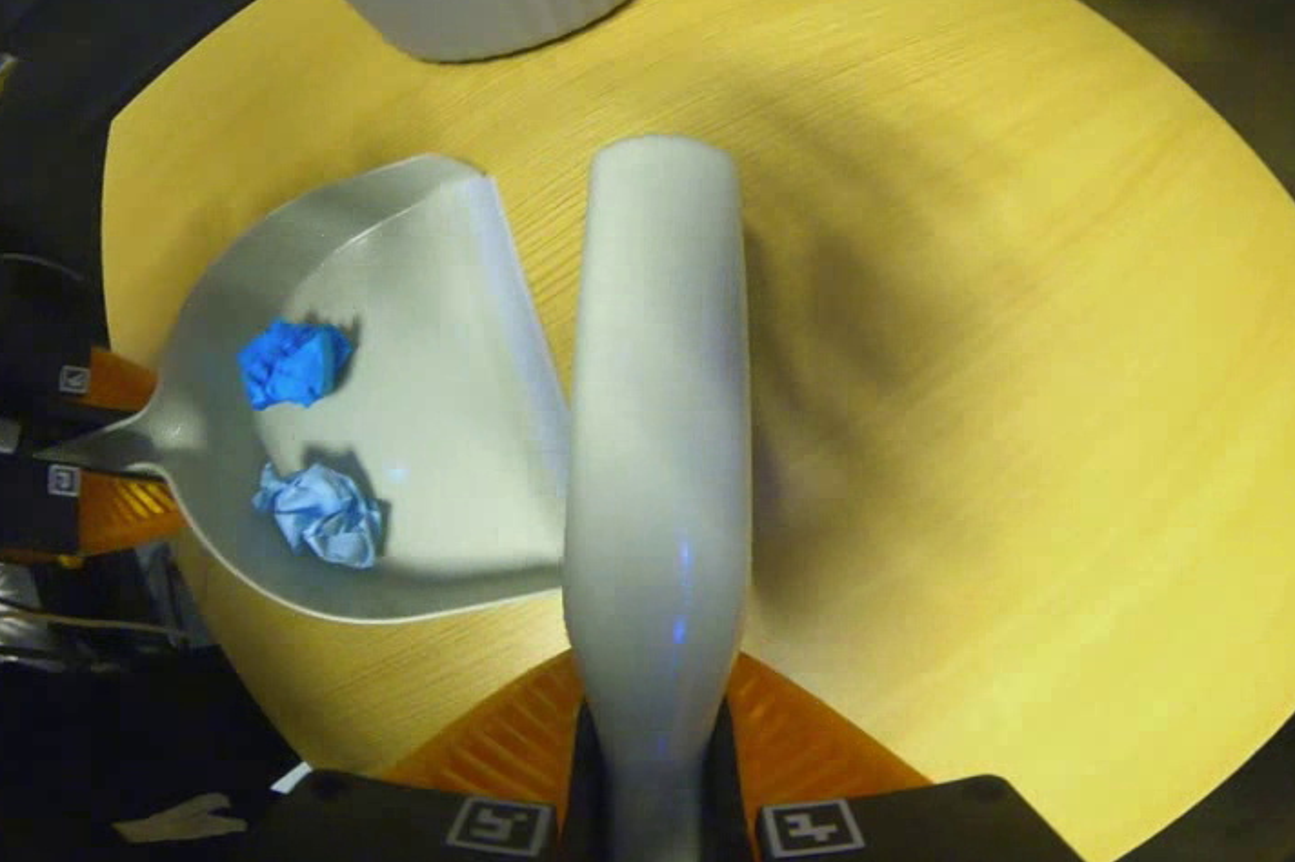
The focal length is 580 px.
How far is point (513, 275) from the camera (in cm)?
19.8
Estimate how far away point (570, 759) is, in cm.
8.5
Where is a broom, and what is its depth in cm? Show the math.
Pixel: (659, 433)
Edge pixels: (563, 590), (745, 596)
Size in pixels = sqrt((745 - 563)**2 + (596 - 590)**2) = 182 px
True size ~ 3.0 cm
Depth = focal length * true size / size in pixels = 580 * 3.0 / 182 = 9.6 cm
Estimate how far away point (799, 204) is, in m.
0.181
